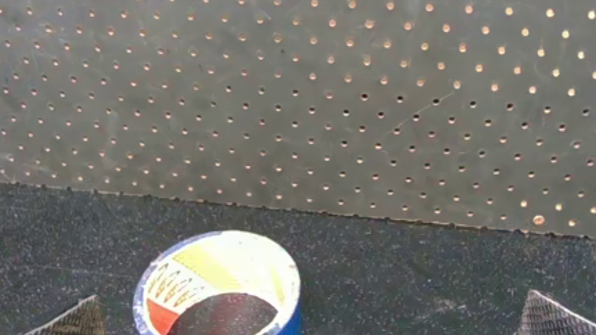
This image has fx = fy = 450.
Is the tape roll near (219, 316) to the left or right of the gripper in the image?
left
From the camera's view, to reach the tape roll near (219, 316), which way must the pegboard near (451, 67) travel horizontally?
left
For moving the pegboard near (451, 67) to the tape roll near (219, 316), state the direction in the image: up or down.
down
